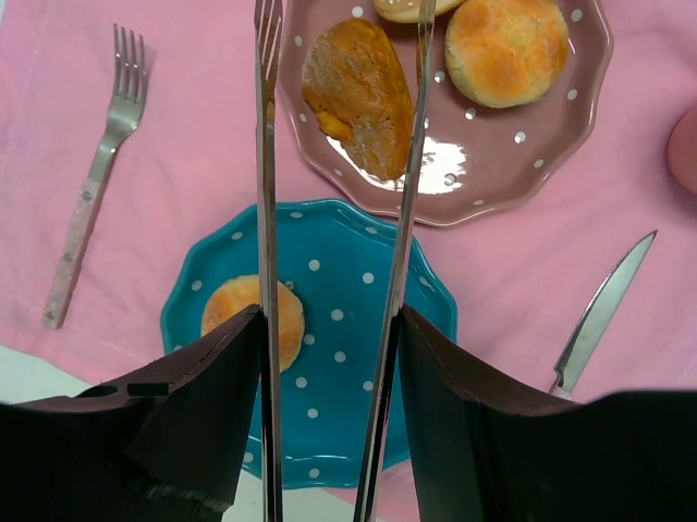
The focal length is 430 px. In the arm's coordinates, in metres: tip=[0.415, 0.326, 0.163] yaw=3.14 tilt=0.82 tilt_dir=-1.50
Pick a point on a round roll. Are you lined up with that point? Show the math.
Round roll: pixel (506, 49)
Where the gripper would land, going straight down: (355, 277)
Offset right in the image ≈ 0.082 m
Offset up in the image ≈ 0.128 m
Image right, in the arm's axes = (cos(yaw), sin(yaw)) = (cos(3.14), sin(3.14)) = (-1.000, 0.002)
Image up, in the arm's axes = (-sin(yaw), cos(yaw)) = (-0.002, -1.000)
Move = offset right · image right + offset up · image up = 0.082 · (-1.000, 0.002) + 0.128 · (-0.002, -1.000) = (-0.082, -0.128) m
Goal = tip + move = (0.415, 0.326) + (-0.082, -0.128) = (0.333, 0.198) m
Distance to move = √((-0.082)² + (-0.128)²) = 0.152 m
Lined up (within 0.02 m)? 0.152 ≥ 0.02, so no
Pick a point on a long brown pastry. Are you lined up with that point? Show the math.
Long brown pastry: pixel (354, 92)
Where the gripper would land, going straight down: (355, 277)
Offset right in the image ≈ 0.000 m
Offset up in the image ≈ 0.111 m
Image right, in the arm's axes = (cos(yaw), sin(yaw)) = (cos(3.14), sin(3.14)) = (-1.000, 0.002)
Image up, in the arm's axes = (-sin(yaw), cos(yaw)) = (-0.002, -1.000)
Move = offset right · image right + offset up · image up = 0.000 · (-1.000, 0.002) + 0.111 · (-0.002, -1.000) = (0.000, -0.111) m
Goal = tip + move = (0.415, 0.326) + (0.000, -0.111) = (0.415, 0.215) m
Distance to move = √(0.000² + (-0.111)²) = 0.111 m
Lined up (within 0.02 m)? 0.111 ≥ 0.02, so no
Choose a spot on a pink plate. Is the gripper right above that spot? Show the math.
Pink plate: pixel (545, 152)
Where the gripper would land, going straight down: (355, 277)
Offset right in the image ≈ 0.117 m
Offset up in the image ≈ 0.080 m
Image right, in the arm's axes = (cos(yaw), sin(yaw)) = (cos(3.14), sin(3.14)) = (-1.000, 0.002)
Image up, in the arm's axes = (-sin(yaw), cos(yaw)) = (-0.002, -1.000)
Move = offset right · image right + offset up · image up = 0.117 · (-1.000, 0.002) + 0.080 · (-0.002, -1.000) = (-0.117, -0.080) m
Goal = tip + move = (0.415, 0.326) + (-0.117, -0.080) = (0.298, 0.246) m
Distance to move = √((-0.117)² + (-0.080)²) = 0.142 m
Lined up (within 0.02 m)? 0.142 ≥ 0.02, so no
